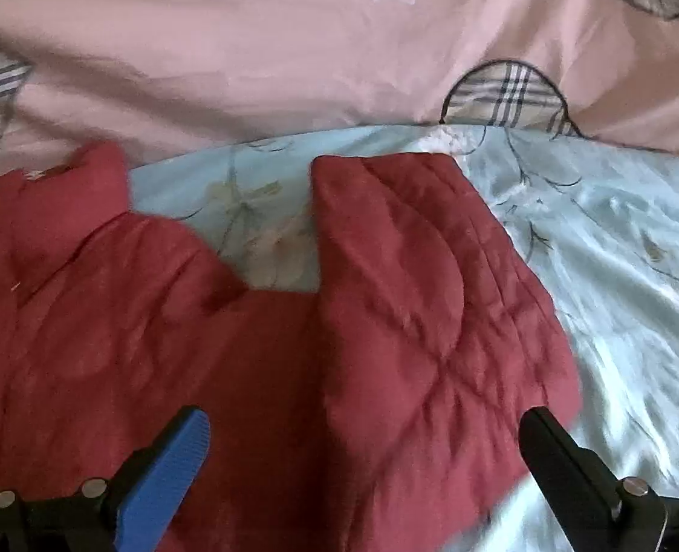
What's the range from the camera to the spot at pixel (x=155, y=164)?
0.329 meters.
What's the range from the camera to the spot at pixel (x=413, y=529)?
0.110 meters.
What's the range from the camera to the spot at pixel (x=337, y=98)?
0.317 meters.
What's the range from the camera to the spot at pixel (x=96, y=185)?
0.255 meters.
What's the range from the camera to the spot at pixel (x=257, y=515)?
0.132 meters.
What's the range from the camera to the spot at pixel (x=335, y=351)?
0.152 meters.
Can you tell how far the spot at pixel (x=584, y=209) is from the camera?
0.288 meters.
